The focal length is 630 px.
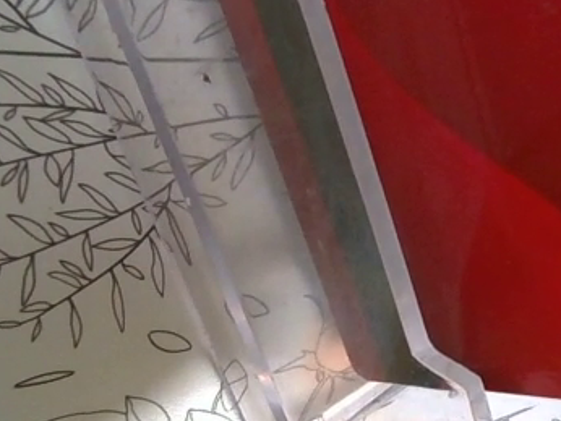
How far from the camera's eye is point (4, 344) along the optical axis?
0.315ft

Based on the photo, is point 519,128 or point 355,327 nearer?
point 519,128

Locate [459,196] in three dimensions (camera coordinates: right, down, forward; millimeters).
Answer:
(24, -2, 82)

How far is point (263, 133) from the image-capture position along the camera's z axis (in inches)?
4.26

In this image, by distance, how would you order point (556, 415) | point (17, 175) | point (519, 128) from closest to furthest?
point (519, 128) < point (17, 175) < point (556, 415)

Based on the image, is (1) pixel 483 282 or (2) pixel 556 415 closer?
(1) pixel 483 282

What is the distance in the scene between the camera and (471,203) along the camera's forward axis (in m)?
0.08

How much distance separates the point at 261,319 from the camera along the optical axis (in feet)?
0.37

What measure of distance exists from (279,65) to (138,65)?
0.071 feet

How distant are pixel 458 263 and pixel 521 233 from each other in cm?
1.1

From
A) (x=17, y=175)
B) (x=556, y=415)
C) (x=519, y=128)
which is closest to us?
(x=519, y=128)

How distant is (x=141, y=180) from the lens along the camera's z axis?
0.335ft

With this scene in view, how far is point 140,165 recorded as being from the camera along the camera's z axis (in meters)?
0.10

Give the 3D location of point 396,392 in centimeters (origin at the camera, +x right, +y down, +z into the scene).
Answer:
(2.4, 3.8, 12.8)

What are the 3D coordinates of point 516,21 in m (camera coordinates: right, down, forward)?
(0.028, -0.022, 0.071)

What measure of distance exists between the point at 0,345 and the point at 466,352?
0.07m

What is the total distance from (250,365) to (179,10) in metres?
0.06

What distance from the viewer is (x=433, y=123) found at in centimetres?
8.1

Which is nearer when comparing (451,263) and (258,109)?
(451,263)

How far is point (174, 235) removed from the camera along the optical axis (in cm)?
10.5

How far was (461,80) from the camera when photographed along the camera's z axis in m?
0.08

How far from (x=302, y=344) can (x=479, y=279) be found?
0.04 meters

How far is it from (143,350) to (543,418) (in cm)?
10.2
